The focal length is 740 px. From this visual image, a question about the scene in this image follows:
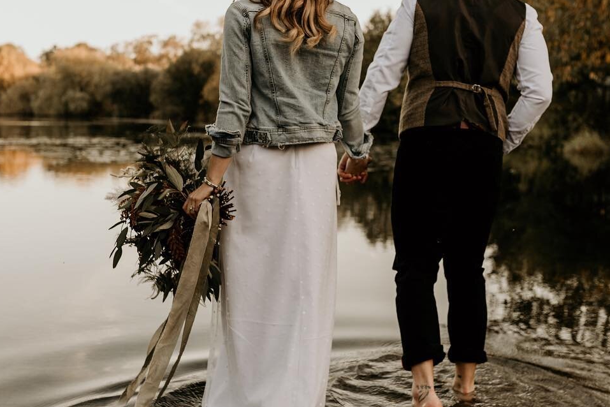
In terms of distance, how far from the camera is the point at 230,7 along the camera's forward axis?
10.3 ft

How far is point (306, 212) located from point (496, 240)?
239 inches

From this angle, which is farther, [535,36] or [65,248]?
[65,248]

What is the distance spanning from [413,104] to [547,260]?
4.68m

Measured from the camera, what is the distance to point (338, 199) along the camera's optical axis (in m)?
3.54

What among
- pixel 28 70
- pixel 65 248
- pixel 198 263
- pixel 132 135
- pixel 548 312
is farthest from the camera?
pixel 28 70

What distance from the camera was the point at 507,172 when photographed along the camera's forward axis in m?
18.2

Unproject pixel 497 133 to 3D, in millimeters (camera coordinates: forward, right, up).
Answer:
(3692, 954, 346)

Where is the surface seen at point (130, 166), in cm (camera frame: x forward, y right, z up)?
(358, -84, 18)

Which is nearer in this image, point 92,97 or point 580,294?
point 580,294

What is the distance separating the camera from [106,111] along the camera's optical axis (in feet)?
188

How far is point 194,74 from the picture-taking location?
5012 centimetres

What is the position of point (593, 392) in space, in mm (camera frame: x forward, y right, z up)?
(3942, 1514, -993)

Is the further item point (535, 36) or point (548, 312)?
point (548, 312)

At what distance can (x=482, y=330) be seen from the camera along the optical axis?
384cm

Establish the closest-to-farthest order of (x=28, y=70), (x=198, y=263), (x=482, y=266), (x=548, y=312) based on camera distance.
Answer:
(x=198, y=263) < (x=482, y=266) < (x=548, y=312) < (x=28, y=70)

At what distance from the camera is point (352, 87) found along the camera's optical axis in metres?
3.48

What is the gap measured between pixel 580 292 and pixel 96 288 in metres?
4.10

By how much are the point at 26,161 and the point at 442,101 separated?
16152mm

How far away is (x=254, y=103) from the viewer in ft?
10.6

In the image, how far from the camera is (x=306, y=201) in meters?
3.31

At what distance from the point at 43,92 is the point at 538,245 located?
55488 mm

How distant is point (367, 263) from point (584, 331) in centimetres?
265
